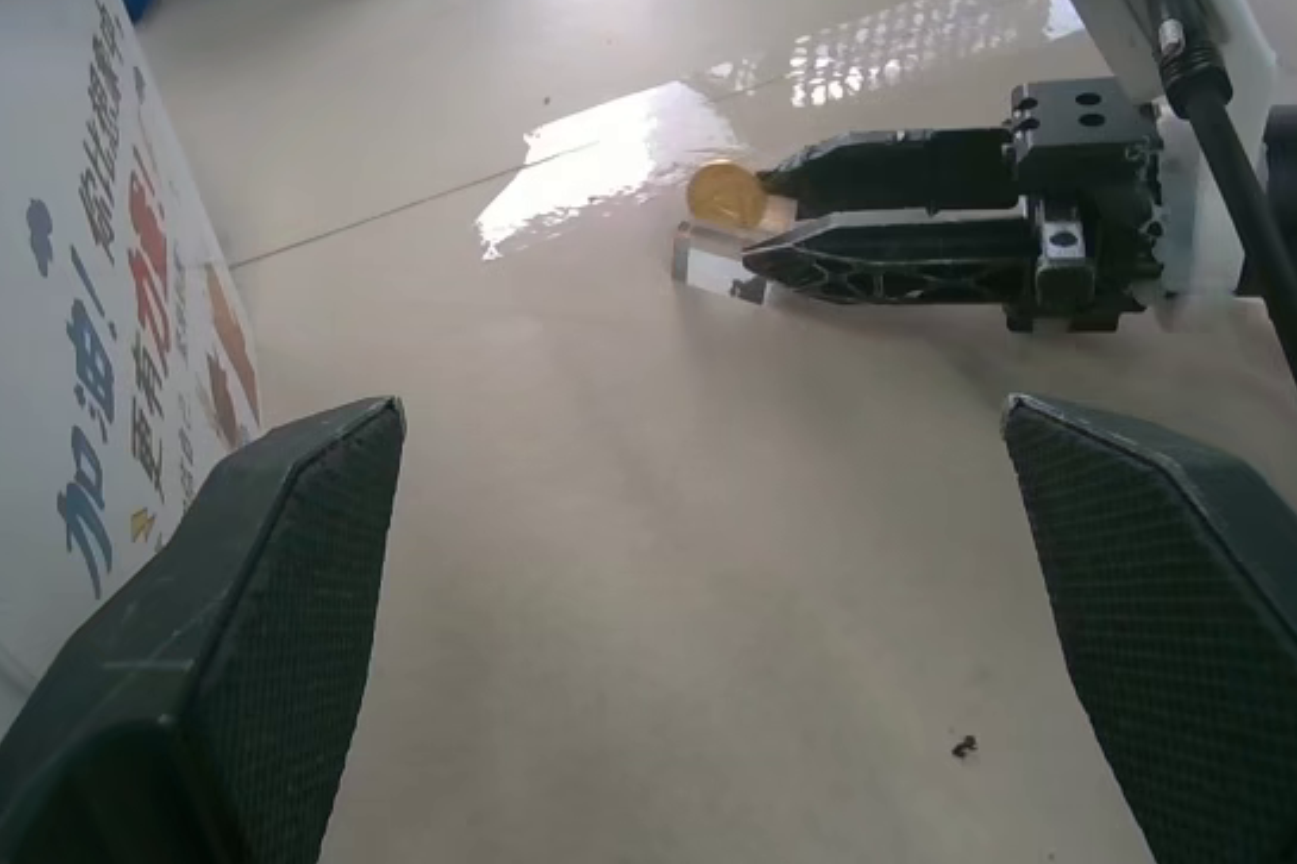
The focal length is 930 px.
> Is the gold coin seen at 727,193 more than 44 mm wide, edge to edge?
Nope
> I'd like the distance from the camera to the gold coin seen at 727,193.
The gold coin seen at 727,193 appears at a camera distance of 28.5 cm.
